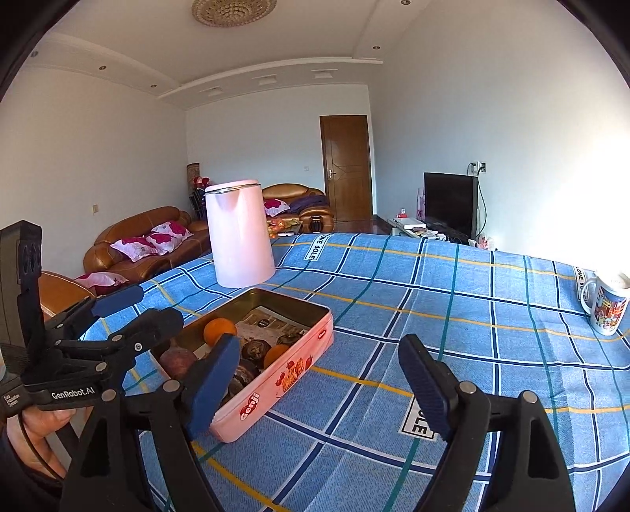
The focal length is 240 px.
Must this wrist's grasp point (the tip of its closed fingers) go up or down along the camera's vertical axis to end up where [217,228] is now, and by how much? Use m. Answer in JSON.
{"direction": "up", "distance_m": 0.122}

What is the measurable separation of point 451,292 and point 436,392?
0.362 meters

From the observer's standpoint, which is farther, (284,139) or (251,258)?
(284,139)

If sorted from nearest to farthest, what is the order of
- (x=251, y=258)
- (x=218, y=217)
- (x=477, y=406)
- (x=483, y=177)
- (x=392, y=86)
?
(x=477, y=406) → (x=218, y=217) → (x=251, y=258) → (x=483, y=177) → (x=392, y=86)

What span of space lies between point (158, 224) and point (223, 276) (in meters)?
2.897

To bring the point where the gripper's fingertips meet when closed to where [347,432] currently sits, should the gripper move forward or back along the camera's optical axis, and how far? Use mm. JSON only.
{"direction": "forward", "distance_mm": 53}

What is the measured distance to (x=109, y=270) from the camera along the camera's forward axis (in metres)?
1.605

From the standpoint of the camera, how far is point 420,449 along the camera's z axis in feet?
0.498

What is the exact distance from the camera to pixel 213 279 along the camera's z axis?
0.530 meters

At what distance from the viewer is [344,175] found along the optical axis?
4240 mm

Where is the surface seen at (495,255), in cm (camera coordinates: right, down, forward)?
(35.3, -3.1, 38.7)

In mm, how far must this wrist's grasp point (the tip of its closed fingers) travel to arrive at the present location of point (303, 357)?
139

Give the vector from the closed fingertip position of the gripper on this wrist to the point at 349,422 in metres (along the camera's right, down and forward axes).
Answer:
(0.028, 0.104, 0.063)

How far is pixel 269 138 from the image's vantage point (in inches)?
150.82

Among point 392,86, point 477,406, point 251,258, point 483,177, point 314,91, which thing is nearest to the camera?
point 477,406

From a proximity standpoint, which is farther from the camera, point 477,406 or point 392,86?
point 392,86

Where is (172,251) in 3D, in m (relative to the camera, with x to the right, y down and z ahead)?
(-1.546, -0.209, 2.239)

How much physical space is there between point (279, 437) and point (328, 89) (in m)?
4.861

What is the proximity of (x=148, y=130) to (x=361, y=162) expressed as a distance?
3.782 metres

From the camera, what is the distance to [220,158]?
388.7 cm

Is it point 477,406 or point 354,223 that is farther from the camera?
point 354,223

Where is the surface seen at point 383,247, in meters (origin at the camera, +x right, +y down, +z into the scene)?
(0.139, -0.052, 0.499)

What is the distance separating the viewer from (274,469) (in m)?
0.149

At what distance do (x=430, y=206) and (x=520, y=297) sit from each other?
1.874 meters

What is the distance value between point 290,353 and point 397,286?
0.869 ft

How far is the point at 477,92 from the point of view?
3.553 ft

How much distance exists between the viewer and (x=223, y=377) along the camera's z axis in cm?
9.2
